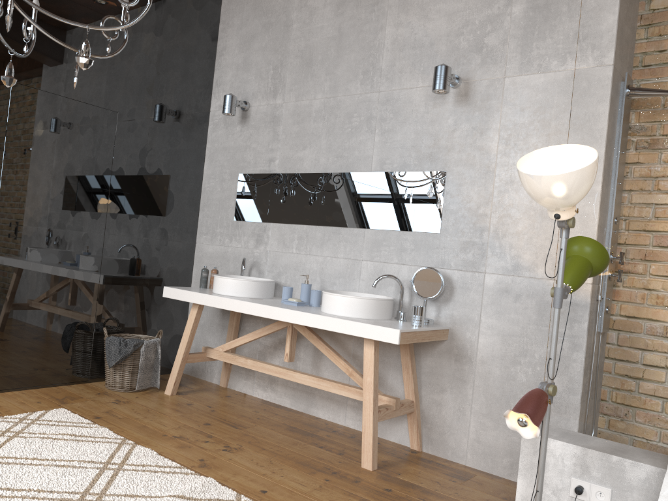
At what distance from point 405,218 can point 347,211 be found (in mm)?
464

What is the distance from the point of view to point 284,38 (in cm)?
444

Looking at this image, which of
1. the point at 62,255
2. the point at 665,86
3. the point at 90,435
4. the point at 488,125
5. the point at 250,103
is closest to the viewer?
the point at 665,86

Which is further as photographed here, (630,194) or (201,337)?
(201,337)

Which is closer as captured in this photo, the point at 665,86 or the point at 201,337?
the point at 665,86

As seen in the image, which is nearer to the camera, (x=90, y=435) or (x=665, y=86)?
(x=665, y=86)

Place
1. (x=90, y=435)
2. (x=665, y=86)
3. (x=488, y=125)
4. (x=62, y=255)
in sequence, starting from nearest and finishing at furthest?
(x=665, y=86)
(x=90, y=435)
(x=488, y=125)
(x=62, y=255)

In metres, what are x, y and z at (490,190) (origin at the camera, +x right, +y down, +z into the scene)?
(0.90, -0.35, 3.33)

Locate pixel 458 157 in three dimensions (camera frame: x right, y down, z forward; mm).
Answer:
(748, -557, 3465)

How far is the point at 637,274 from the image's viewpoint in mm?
2262

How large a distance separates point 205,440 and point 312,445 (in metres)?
0.61

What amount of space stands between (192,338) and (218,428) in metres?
0.84

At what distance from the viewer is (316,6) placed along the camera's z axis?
14.0 feet

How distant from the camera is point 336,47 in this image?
411 cm

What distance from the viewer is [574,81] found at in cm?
246

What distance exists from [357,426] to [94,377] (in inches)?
78.7

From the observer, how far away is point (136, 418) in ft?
11.6

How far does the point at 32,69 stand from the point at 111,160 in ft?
2.56

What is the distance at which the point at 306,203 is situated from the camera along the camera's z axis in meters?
4.17

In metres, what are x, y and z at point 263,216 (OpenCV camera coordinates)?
(-0.54, -0.26, 4.43)

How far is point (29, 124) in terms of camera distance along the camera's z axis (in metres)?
3.78

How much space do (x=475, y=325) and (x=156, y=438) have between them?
6.24 feet

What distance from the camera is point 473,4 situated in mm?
3480
